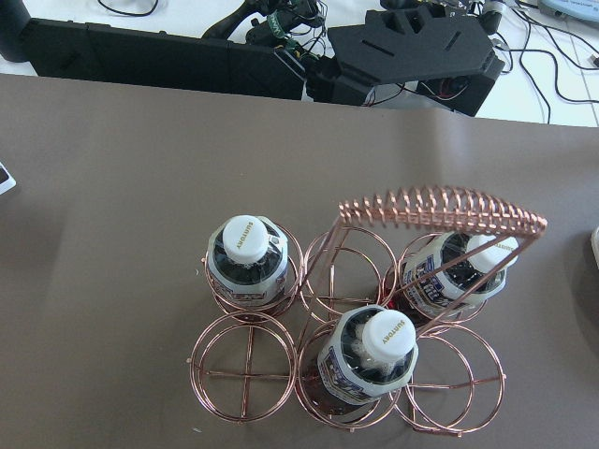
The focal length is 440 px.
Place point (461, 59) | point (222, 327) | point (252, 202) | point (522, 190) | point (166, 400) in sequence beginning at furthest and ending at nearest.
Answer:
point (461, 59)
point (522, 190)
point (252, 202)
point (222, 327)
point (166, 400)

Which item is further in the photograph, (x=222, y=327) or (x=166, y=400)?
(x=222, y=327)

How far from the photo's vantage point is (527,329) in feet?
1.654

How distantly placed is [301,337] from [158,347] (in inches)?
5.96

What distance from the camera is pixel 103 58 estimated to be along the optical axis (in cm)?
60.5

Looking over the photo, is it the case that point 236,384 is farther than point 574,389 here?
No

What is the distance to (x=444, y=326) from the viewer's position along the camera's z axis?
47.6 centimetres

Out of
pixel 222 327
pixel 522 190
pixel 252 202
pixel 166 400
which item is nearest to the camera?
pixel 166 400

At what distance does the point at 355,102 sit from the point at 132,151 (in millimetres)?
307

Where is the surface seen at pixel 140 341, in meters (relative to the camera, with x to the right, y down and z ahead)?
(-0.168, 0.121, 0.459)

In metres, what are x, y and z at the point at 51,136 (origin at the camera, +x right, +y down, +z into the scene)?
(-0.315, -0.115, 0.549)

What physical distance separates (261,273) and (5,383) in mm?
315

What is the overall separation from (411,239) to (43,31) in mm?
552

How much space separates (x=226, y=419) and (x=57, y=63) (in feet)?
1.771

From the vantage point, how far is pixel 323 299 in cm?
49.6

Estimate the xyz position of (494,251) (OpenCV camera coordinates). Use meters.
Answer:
(0.136, 0.017, 0.304)

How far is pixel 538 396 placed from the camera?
47.4 cm

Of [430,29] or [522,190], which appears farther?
[430,29]

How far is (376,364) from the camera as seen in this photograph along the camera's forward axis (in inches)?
11.31

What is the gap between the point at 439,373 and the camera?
1.557ft

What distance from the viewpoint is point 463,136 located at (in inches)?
24.00

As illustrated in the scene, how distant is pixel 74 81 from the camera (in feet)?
1.926

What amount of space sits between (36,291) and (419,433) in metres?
0.433
